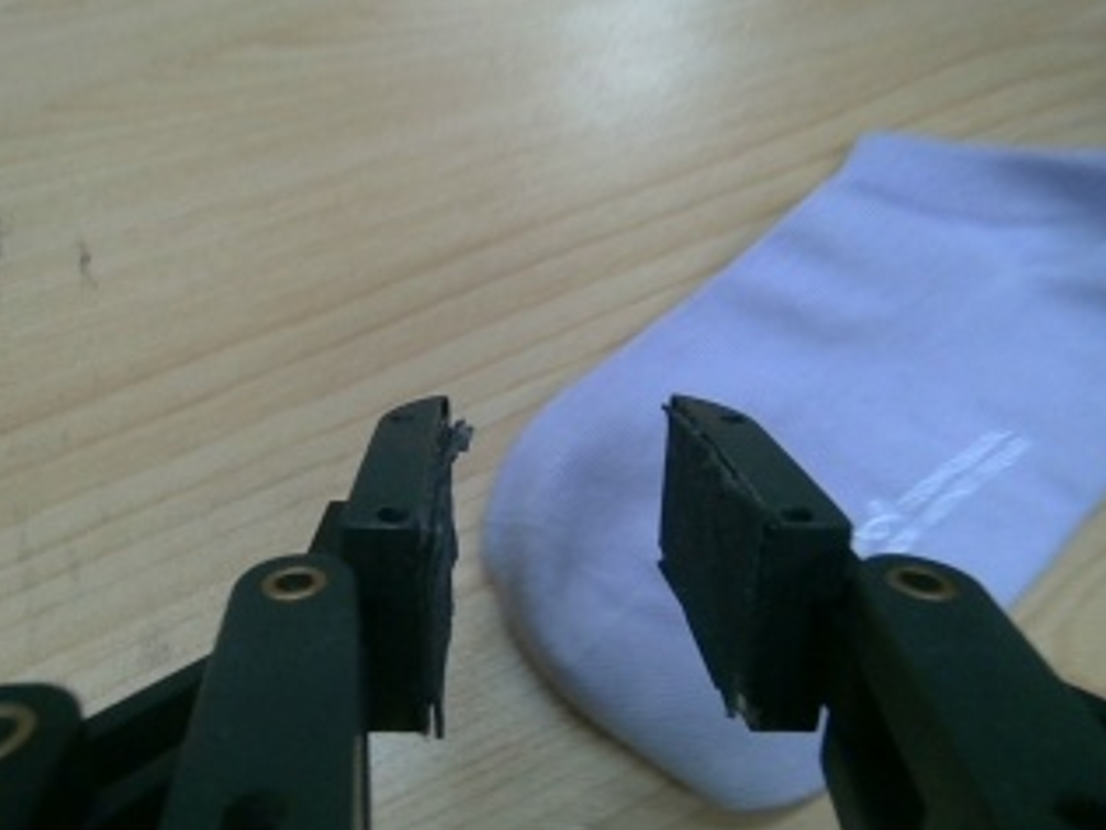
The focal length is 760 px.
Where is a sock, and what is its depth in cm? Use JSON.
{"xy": [960, 327], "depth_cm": 16.6}
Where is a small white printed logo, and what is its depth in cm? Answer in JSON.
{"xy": [894, 527], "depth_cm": 14.1}
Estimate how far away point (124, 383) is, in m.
0.167
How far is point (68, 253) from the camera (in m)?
0.186
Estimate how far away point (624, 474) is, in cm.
14.5
